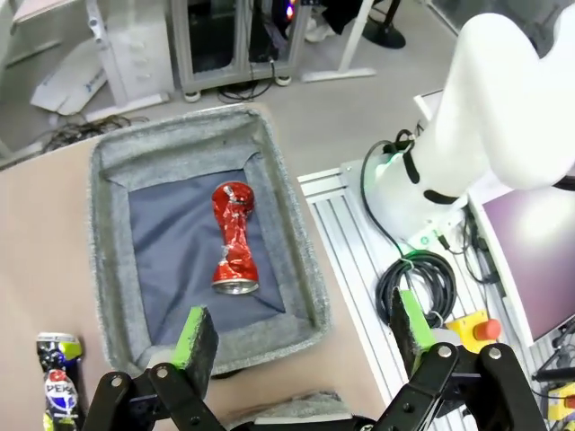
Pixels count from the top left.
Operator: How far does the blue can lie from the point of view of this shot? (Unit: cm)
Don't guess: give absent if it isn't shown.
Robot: 25 cm
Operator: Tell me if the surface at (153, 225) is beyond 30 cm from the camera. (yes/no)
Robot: yes
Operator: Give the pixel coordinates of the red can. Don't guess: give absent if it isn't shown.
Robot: (234, 238)
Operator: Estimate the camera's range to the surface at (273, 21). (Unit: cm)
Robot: 166 cm
